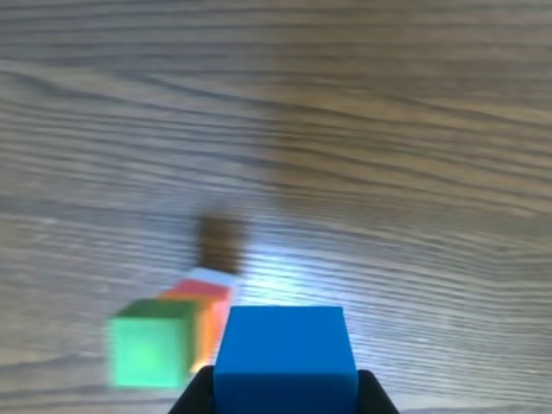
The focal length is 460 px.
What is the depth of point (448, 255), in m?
0.244
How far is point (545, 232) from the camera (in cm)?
24.0
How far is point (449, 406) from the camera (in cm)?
25.9
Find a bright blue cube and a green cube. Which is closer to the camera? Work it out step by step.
Bright blue cube: pixel (283, 368), depth: about 8.8 cm
Green cube: pixel (154, 325), depth: about 17.0 cm
Depths: 8.8 < 17.0
Closer to the camera: bright blue cube
